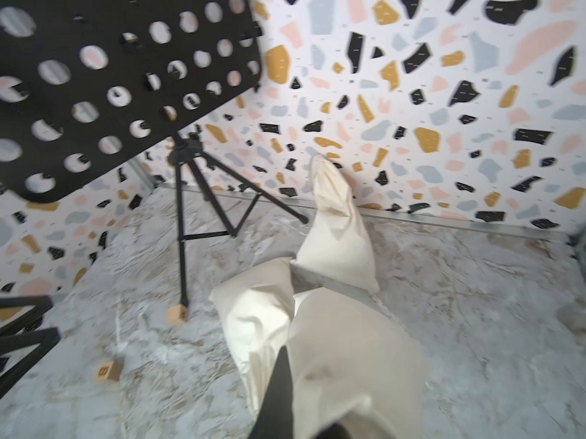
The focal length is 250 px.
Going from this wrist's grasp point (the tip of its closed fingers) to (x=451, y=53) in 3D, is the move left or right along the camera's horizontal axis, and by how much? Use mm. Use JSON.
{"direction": "right", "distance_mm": 239}

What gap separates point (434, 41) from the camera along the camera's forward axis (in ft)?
1.199

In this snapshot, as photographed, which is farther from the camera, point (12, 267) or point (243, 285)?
point (12, 267)

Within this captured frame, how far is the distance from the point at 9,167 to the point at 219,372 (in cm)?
41.8

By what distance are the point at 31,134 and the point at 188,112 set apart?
0.599ft

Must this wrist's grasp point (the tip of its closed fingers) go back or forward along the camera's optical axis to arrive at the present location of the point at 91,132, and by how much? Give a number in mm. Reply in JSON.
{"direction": "forward", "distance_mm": 222}

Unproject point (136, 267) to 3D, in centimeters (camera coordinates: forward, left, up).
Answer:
(66.6, 41.6, -12.0)

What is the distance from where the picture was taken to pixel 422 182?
546 millimetres

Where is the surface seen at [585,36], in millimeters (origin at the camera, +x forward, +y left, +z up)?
(307, -376, 220)

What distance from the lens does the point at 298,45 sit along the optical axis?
0.434 metres

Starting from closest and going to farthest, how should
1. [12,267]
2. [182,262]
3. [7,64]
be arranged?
1. [7,64]
2. [182,262]
3. [12,267]

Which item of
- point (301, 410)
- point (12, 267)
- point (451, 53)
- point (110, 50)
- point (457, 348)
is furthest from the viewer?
point (12, 267)

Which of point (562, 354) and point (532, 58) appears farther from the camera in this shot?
point (562, 354)

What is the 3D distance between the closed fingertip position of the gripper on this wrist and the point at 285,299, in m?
0.365

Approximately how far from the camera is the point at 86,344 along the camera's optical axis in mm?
564

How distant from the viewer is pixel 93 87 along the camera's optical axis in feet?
0.994

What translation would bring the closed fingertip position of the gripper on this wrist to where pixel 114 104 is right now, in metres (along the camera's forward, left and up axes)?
(0.228, 0.235, 0.190)

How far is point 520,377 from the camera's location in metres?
0.381

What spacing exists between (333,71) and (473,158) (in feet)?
1.016

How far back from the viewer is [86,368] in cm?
53.0

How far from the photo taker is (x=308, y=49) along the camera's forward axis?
1.426 feet

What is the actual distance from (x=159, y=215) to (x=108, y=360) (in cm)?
38.0

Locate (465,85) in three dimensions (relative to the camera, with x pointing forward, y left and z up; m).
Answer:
(0.390, -0.278, 0.202)

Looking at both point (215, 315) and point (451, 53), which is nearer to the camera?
point (451, 53)

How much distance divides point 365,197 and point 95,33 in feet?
1.847

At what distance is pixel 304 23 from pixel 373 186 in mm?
350

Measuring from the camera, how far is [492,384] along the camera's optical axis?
38.3 cm
